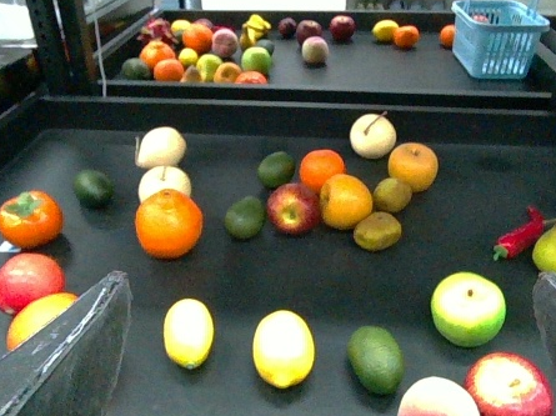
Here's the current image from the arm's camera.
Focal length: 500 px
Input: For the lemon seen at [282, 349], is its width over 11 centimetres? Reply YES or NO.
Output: NO
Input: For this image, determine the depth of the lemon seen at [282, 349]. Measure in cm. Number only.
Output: 52.6
